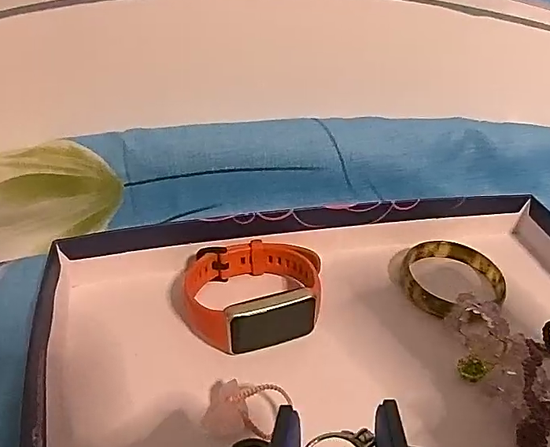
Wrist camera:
[request] What's the depth of the spot at (49, 72) in this frame?
[reply] Roughly 11.0 inches.
[request] Between the spot at (327, 157) and the spot at (49, 72), how far is it?
[reply] Roughly 7.8 inches.
[request] Can you tell me which is farther away, the spot at (414, 377) or the spot at (175, 78)?
[reply] The spot at (175, 78).
